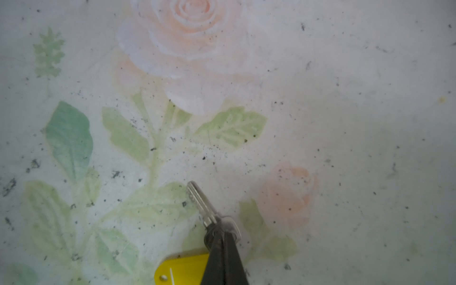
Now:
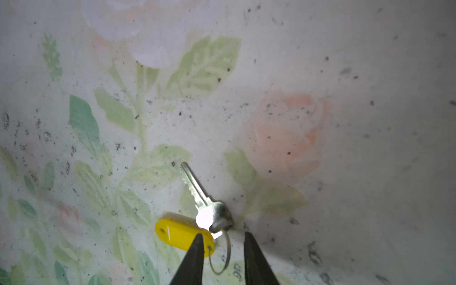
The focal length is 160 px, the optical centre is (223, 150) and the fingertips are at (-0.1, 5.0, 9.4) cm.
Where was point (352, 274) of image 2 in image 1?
out of view
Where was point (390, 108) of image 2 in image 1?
[348, 189]
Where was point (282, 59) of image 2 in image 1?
[293, 141]
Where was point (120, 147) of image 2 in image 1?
[119, 176]
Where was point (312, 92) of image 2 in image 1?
[308, 169]
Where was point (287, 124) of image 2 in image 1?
[291, 186]
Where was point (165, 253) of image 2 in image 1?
out of view
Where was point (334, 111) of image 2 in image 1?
[320, 184]
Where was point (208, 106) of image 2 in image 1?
[232, 158]
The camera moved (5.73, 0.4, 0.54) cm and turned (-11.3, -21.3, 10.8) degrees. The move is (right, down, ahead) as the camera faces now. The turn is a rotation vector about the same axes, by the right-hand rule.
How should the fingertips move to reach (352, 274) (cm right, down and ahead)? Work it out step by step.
In image 1: out of view, so can't triangulate
Depth by eye: about 9.0 cm
Right of the camera: about 7.3 cm
Down from the camera: about 6.5 cm
Offset = (right, down, depth) - fingertips = (7.3, 6.5, 9.0) - (-0.1, 5.0, 9.4) = (7.4, 1.5, -0.4) cm
Between the fingers? no
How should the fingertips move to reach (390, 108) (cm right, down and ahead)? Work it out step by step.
In image 1: (348, 189)
Lens distortion: small
With the camera's turn undone = (348, 189) rotated by (11.3, 21.3, -10.8) degrees = (493, 125)
Parallax in x = 493 - 390 = 103 px
Pixels from centre = 493 - 223 = 270 px
Depth = (focal length * move right - pixels from centre * move ahead) / parallax = (160 * 5.73 - 270 * 0.54) / 103 = (916.8 - 145.8) / 103 = 771 / 103 = 7.5 cm
Right of the camera = (x - centre x) * depth / focal length = (390 - 223) * 7.5 / 160 = 7.8 cm
Down from the camera = (y - centre y) * depth / focal length = (108 - 150) * 7.5 / 160 = -2.0 cm
Offset = (right, down, depth) - fingertips = (7.8, -2.0, 7.5) - (-0.1, 5.0, 9.4) = (7.9, -7.0, -1.9) cm
Between the fingers? no
